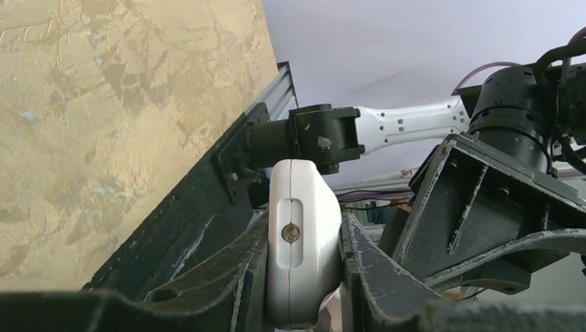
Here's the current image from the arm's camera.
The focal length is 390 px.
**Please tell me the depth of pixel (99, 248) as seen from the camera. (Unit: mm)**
282 mm.

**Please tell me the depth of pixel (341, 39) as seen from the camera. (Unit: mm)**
739 mm.

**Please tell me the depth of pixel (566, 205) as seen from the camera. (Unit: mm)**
188 mm.

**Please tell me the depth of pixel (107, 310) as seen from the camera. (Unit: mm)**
37 mm.

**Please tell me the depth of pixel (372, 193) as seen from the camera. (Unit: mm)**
843 mm.

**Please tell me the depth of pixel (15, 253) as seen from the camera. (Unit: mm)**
227 mm.

